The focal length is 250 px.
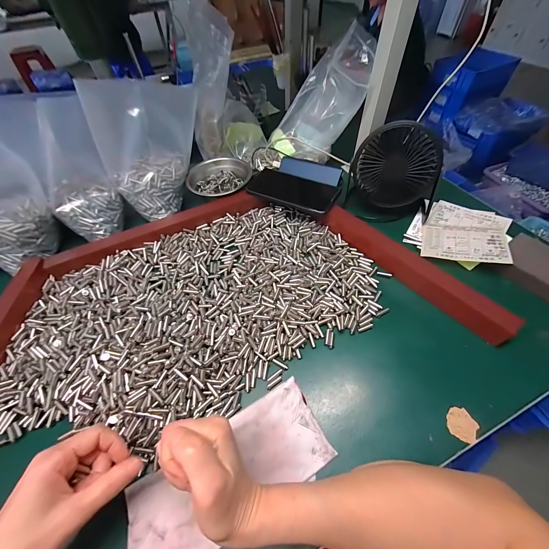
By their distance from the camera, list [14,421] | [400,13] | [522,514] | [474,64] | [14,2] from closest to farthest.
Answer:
[522,514] < [14,421] < [400,13] < [14,2] < [474,64]

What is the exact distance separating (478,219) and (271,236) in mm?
347

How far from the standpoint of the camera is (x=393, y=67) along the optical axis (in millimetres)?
385

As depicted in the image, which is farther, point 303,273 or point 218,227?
point 218,227

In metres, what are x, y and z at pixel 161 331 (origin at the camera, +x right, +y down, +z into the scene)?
(-0.149, 0.075, 0.336)

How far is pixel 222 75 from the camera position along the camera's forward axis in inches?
16.58

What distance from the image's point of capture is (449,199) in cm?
53.4

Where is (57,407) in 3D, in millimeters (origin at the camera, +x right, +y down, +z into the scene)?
(-253, 155, 296)

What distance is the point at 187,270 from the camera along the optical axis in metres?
0.412

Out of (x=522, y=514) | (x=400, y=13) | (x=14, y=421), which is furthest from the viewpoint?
(x=400, y=13)

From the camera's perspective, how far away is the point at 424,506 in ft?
0.634

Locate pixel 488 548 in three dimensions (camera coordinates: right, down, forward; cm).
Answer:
(14.8, 19.1, 17.6)

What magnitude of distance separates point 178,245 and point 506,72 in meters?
2.201

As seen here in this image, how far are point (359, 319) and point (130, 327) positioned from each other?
306mm

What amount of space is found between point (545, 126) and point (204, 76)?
7.123 feet

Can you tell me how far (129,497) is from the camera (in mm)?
244

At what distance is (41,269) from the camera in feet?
1.314

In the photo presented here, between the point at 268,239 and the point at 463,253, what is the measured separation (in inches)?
11.77

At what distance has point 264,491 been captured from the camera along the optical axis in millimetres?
197

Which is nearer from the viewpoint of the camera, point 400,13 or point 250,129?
point 400,13

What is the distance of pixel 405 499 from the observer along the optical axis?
0.644ft

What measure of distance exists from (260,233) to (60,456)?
1.179 feet
